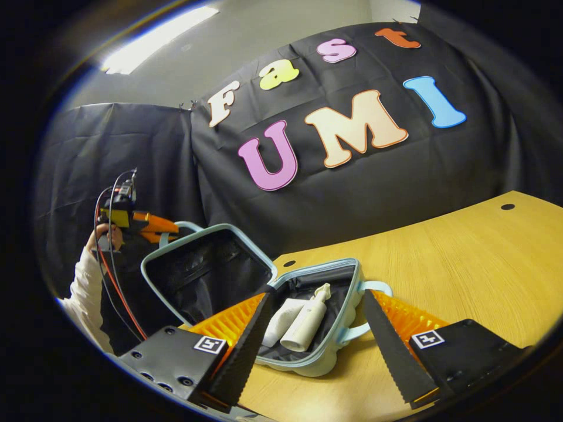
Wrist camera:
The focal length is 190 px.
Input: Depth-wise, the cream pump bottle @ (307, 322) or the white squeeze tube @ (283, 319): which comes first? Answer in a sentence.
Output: For the cream pump bottle @ (307, 322) versus the white squeeze tube @ (283, 319), closer to the camera is the cream pump bottle.
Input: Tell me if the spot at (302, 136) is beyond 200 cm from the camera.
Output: nope
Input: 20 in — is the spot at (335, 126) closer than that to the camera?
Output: nope
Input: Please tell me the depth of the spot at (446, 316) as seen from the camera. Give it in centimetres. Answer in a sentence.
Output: Looking through the camera, the spot at (446, 316) is about 15.6 cm away.
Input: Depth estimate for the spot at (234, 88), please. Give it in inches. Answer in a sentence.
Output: In this image, the depth of the spot at (234, 88) is roughly 39.7 in.
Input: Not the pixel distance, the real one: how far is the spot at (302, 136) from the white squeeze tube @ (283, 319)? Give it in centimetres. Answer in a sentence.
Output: Going straight from the spot at (302, 136) to the white squeeze tube @ (283, 319) covers 82.3 cm.
